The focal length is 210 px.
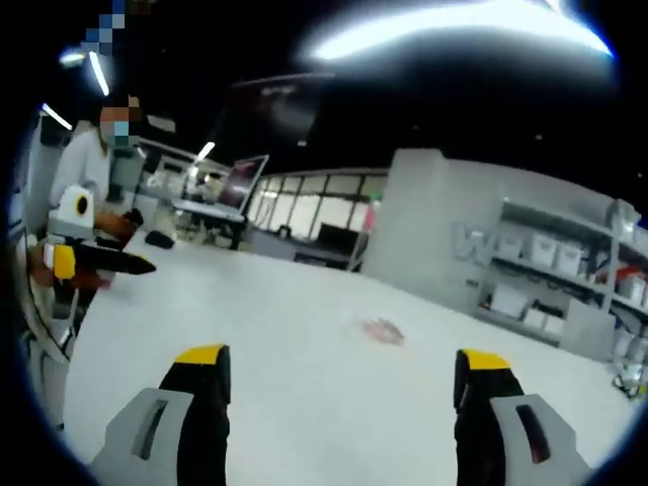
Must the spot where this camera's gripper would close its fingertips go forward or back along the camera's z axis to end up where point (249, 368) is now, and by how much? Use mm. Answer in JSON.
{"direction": "forward", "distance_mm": 59}

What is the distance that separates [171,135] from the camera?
11.869 ft

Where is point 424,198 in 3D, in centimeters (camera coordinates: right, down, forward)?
(120.2, -73.2, 273.0)

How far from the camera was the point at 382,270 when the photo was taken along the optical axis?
2917 mm

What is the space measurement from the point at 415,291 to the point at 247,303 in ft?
8.529

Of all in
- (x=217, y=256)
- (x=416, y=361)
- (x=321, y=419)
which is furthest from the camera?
(x=217, y=256)

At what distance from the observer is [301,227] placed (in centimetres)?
488.9

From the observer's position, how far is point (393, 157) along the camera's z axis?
305.7 centimetres

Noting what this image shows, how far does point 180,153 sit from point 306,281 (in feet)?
19.048

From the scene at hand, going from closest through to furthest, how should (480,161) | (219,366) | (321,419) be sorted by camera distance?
(219,366) → (321,419) → (480,161)

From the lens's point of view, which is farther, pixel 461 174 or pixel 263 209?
pixel 263 209

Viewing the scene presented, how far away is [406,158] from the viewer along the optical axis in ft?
9.580

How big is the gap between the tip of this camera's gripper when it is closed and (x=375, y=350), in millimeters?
228

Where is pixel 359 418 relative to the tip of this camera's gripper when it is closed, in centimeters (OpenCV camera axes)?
(1.0, 10.2, 2.9)

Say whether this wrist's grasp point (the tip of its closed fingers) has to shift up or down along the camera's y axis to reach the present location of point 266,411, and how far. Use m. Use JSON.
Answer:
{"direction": "down", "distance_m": 0.078}

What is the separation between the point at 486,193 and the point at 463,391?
300.9cm

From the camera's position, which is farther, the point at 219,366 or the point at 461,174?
the point at 461,174

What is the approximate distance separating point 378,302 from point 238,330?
534 millimetres

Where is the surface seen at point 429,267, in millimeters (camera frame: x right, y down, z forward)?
(1191, 205, 2594)

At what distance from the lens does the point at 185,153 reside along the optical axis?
13.699ft

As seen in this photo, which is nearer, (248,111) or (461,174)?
(248,111)

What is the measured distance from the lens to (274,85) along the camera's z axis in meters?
0.688

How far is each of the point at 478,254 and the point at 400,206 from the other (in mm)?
1276

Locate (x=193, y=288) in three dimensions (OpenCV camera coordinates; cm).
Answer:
(-25.6, 6.4, 31.6)

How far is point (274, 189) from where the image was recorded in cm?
555.8

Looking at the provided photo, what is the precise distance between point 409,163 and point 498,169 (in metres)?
1.350

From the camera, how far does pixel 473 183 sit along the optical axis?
2363 mm
